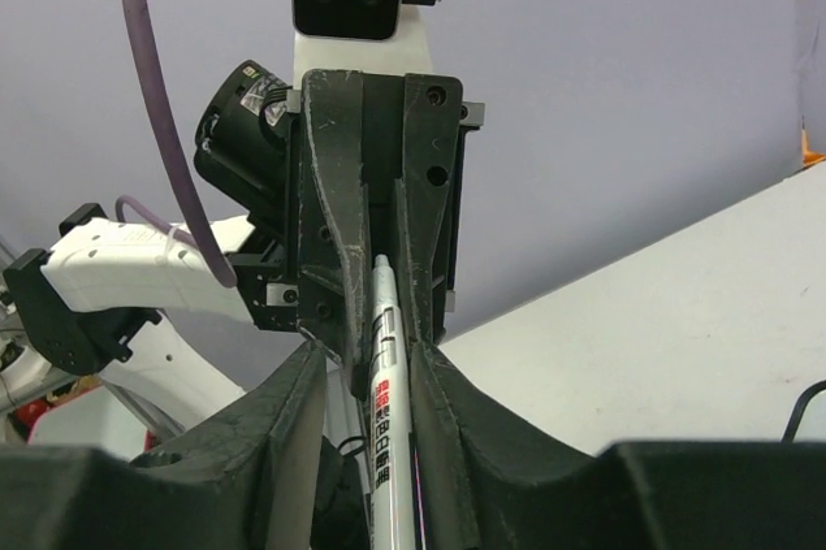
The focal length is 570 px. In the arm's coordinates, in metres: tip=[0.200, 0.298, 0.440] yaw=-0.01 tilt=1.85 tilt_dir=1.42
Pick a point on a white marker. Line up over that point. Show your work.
White marker: pixel (392, 421)
Where the gripper would land: (372, 363)
Offset right in the picture ~ 0.005 m
Offset up in the picture ~ -0.022 m
Picture right, in the arm's axes = (cos(yaw), sin(yaw)) = (cos(-0.01), sin(-0.01)) = (1.000, -0.010)
Picture up, in the arm's axes = (-sin(yaw), cos(yaw)) = (0.010, 1.000)
Move = offset right * picture right + offset up * picture up = 0.005 * (1.000, -0.010) + (-0.022) * (0.010, 1.000) = (0.005, -0.022) m
Target = tip + move = (0.200, 0.298) + (0.005, -0.022) = (0.205, 0.276) m
Distance to move = sqrt(0.005**2 + (-0.022)**2) = 0.023 m
Lined up before moving (within 0.02 m)? 0.023 >= 0.02, so no
